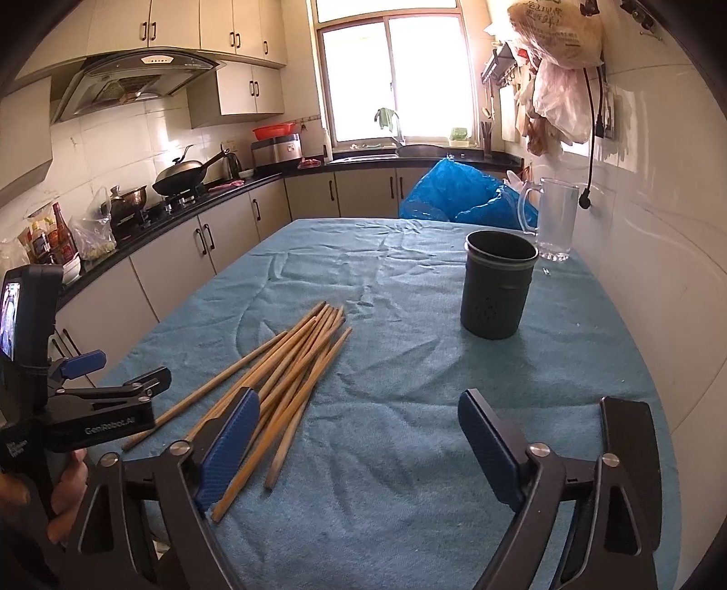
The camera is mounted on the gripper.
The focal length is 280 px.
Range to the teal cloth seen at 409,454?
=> About 19.1 cm
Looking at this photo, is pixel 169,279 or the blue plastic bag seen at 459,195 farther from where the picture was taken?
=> Pixel 169,279
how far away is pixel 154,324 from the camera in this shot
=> About 89.7 cm
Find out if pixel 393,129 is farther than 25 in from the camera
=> Yes
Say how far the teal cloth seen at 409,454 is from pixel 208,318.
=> About 33.1 cm
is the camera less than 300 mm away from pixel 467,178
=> No
